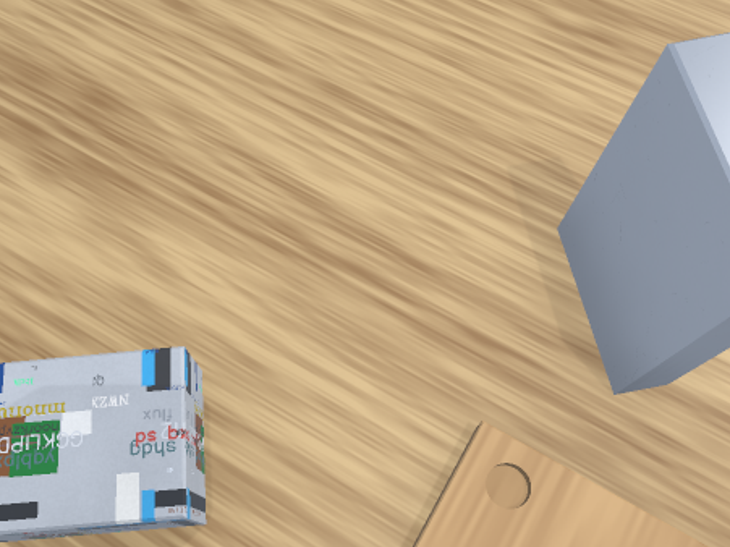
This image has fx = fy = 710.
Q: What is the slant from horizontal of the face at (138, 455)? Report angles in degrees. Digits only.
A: 0
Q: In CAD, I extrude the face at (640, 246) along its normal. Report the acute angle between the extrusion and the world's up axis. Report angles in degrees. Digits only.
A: 90
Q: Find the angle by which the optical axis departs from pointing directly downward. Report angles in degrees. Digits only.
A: 23
